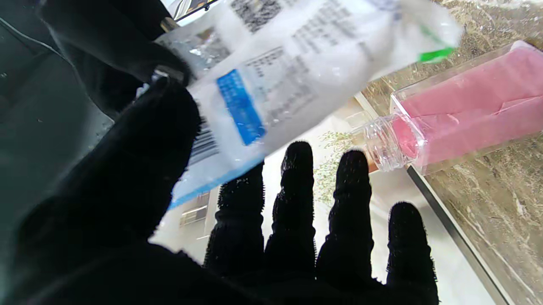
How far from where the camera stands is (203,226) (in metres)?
0.82

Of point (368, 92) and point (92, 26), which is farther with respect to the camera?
point (368, 92)

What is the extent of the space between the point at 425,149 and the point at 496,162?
0.17m

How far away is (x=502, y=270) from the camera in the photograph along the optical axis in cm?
34.3

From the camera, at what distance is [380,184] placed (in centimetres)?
64.2

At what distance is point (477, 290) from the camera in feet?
1.39

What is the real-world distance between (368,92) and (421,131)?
49.4cm

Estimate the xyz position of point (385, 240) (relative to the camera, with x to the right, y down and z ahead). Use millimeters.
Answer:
(262, 200, 548)

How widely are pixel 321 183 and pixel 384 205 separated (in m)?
0.19

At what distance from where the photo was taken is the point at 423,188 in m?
0.54

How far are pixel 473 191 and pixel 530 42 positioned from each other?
233 millimetres

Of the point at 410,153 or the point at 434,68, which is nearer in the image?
the point at 410,153

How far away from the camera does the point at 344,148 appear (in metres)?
0.77

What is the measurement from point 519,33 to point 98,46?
28.1 centimetres

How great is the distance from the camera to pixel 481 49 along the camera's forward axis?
8.31 inches

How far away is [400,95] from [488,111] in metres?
0.06

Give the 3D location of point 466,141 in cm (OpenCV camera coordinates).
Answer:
(13.7, -1.0, 16.5)

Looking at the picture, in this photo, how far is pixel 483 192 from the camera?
12.02 inches

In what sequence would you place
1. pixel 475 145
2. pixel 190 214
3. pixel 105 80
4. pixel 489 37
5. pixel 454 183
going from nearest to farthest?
pixel 105 80 < pixel 475 145 < pixel 489 37 < pixel 454 183 < pixel 190 214

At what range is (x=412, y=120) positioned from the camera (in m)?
0.17

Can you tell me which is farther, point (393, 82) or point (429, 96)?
point (393, 82)

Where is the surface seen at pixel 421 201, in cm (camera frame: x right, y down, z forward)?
(35.8, 11.2, 56.4)

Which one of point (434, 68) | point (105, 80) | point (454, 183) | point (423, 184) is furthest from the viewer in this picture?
point (423, 184)
